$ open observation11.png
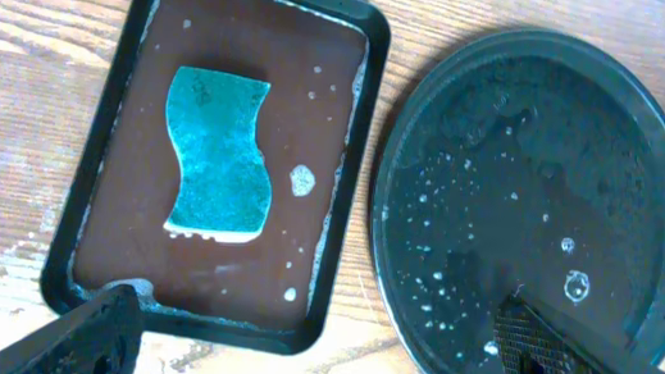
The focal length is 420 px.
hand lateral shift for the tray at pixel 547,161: Right by 22 centimetres.
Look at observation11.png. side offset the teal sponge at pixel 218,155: Left by 7 centimetres.
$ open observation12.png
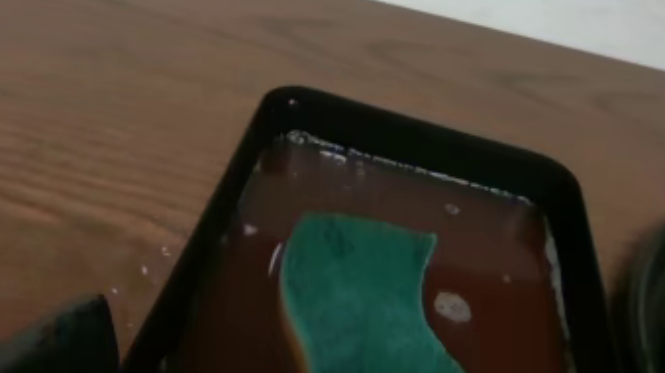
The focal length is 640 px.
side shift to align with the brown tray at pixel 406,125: Right by 1 centimetre.
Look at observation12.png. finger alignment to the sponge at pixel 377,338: Left by 0 centimetres / down by 13 centimetres.
